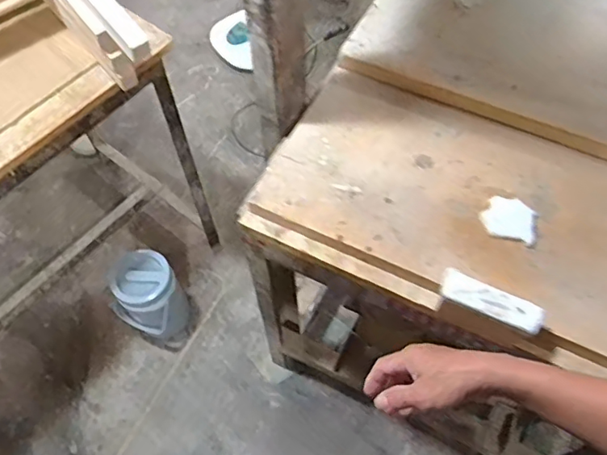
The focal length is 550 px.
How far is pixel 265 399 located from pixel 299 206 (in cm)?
85.3

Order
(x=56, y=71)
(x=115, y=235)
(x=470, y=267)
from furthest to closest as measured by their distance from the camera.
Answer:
1. (x=115, y=235)
2. (x=56, y=71)
3. (x=470, y=267)

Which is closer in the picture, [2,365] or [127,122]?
[2,365]

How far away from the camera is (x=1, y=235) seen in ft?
5.918

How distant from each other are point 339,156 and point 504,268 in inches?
11.64

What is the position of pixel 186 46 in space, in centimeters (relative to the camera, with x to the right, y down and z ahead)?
(-46.8, -72.3, 218.6)

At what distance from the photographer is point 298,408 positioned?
1483 millimetres

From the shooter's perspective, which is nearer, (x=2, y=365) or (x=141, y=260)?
(x=141, y=260)

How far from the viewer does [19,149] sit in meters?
0.977

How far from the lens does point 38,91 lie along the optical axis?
3.418ft

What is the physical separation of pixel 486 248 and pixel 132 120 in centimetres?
159.7

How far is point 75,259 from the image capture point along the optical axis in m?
1.685

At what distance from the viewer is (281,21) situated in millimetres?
738

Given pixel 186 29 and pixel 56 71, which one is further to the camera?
pixel 186 29

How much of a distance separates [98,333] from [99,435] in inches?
11.38

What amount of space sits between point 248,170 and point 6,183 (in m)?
1.034

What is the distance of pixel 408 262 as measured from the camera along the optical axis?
0.758 metres

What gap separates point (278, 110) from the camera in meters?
0.869

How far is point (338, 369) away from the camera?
4.470ft

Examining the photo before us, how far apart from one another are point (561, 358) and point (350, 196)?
359 millimetres

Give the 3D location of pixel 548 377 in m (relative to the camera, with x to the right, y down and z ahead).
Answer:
(0.240, 0.148, 0.538)

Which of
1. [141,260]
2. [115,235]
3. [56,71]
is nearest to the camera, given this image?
[56,71]

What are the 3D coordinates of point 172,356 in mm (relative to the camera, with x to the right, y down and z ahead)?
(-378, 371, 1581)
